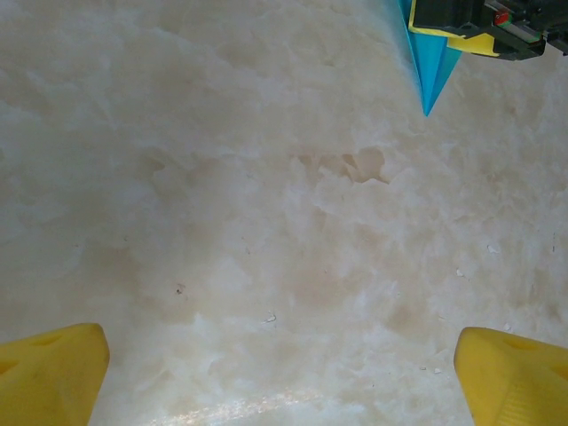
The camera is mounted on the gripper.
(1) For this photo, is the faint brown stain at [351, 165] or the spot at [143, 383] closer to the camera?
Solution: spot at [143, 383]
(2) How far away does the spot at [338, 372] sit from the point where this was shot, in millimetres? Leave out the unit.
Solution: 226
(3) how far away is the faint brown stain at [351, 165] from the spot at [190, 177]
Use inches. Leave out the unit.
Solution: 4.5
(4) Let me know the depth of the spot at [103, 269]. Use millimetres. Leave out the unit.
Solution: 168
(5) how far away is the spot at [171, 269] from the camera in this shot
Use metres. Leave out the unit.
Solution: 0.183
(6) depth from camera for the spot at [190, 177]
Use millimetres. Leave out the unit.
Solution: 192
